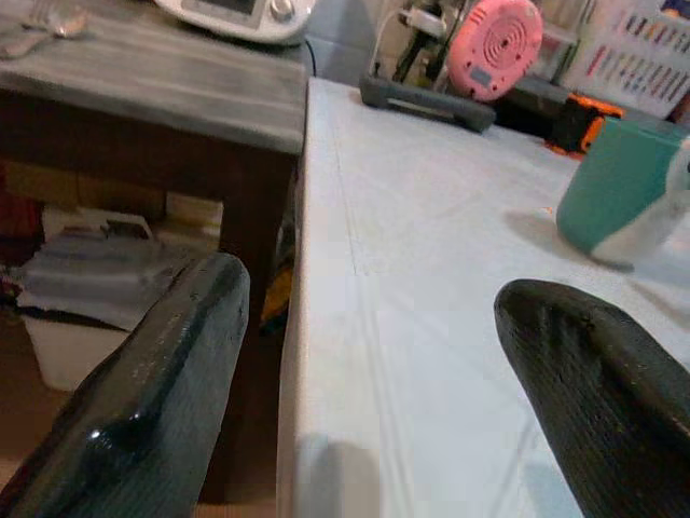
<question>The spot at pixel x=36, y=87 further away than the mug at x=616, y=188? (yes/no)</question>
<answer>Yes</answer>
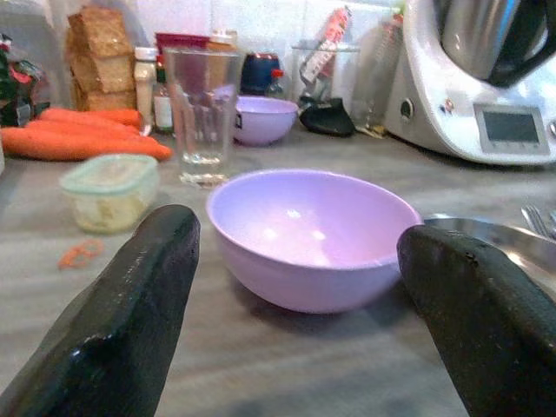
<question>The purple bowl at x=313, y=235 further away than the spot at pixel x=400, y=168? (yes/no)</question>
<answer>No</answer>
